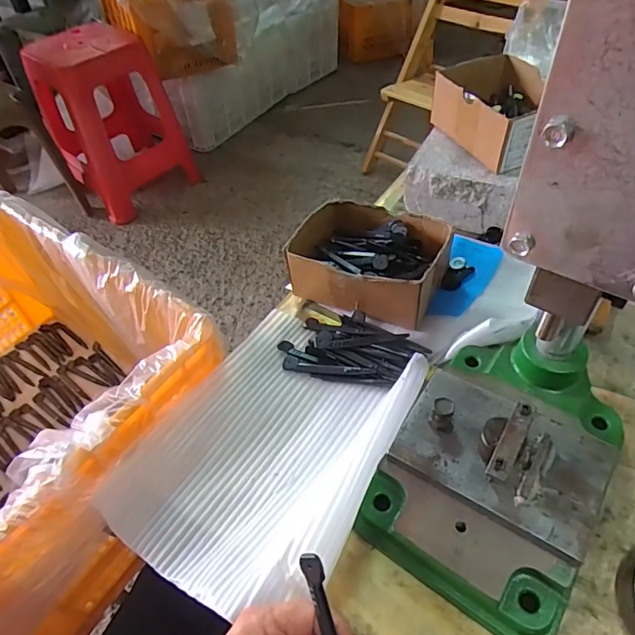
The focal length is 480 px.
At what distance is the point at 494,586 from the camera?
1.075ft

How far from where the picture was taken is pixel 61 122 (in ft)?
4.782

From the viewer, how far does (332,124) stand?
188.2 centimetres

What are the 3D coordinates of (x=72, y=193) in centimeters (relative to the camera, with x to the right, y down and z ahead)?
(-80.0, -40.7, 156.2)

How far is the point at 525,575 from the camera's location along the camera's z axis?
0.332 metres

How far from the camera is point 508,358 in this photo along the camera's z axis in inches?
18.19

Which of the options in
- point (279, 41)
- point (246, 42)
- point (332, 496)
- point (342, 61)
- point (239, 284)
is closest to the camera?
point (332, 496)

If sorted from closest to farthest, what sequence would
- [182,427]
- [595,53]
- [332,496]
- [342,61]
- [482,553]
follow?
[595,53] < [482,553] < [332,496] < [182,427] < [342,61]

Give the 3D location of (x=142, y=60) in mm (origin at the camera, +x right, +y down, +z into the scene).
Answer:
(-524, -770, 1429)

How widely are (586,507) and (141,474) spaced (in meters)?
0.356

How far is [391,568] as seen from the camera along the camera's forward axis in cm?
37.3

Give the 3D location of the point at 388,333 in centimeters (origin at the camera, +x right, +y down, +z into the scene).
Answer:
(7.6, 1.8, 50.8)

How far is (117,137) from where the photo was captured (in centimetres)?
173.4

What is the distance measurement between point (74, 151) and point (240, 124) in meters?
0.621

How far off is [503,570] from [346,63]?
96.81 inches

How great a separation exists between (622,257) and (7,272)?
82.2cm

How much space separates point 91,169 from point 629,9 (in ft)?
5.116

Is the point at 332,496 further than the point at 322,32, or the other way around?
the point at 322,32

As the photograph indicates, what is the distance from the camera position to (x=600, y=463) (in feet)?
1.201

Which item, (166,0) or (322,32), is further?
(322,32)

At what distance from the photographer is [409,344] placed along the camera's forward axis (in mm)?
497

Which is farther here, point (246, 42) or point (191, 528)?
point (246, 42)

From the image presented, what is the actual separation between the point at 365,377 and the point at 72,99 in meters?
1.280
